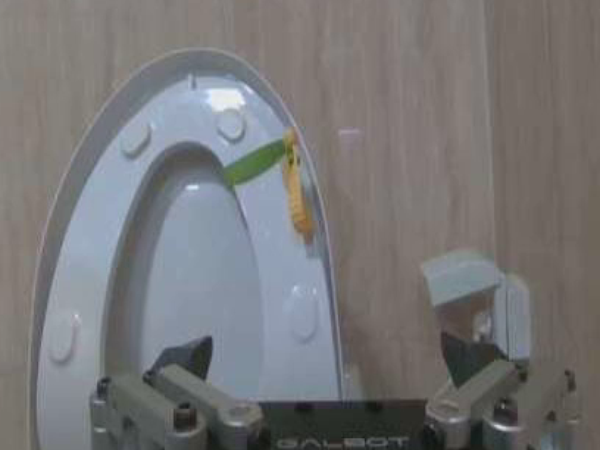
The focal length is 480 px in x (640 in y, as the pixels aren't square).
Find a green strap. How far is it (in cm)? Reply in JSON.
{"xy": [258, 161], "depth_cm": 60.2}
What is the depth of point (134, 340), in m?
0.62
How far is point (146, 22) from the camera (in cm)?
91.5
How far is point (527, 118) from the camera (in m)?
0.70
